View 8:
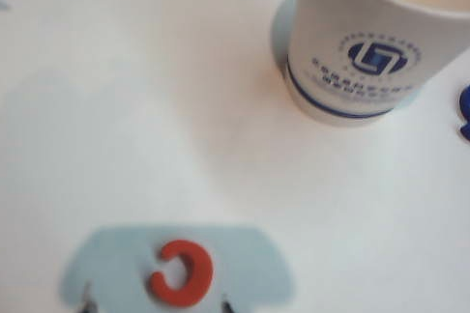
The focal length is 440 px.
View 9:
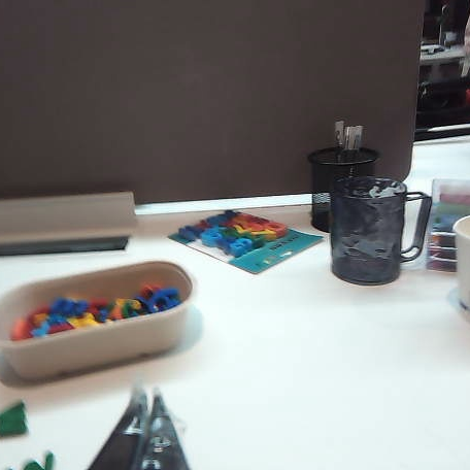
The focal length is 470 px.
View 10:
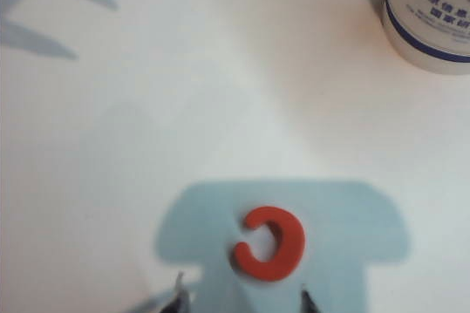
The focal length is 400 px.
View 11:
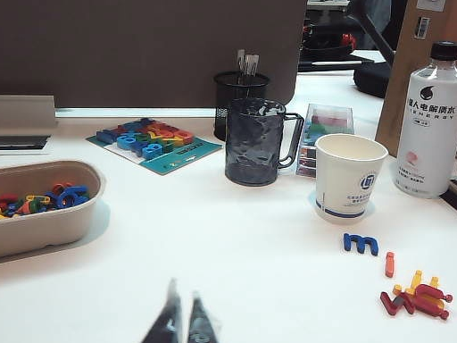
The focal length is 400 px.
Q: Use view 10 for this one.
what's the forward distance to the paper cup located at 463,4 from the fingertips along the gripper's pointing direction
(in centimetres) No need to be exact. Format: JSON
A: {"value_cm": 6}
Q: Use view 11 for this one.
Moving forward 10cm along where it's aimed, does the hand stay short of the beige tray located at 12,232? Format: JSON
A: {"value": true}
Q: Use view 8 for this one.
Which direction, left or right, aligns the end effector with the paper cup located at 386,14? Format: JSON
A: {"value": "right"}
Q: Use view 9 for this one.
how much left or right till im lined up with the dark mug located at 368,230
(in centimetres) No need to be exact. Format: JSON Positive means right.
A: {"right_cm": 18}
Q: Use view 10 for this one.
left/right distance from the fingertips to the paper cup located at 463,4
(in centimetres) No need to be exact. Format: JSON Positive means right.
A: {"right_cm": 6}
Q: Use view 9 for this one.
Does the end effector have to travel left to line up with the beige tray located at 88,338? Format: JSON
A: {"value": true}
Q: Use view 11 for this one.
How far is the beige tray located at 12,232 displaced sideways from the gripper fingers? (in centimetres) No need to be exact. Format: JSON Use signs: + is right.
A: {"right_cm": -18}
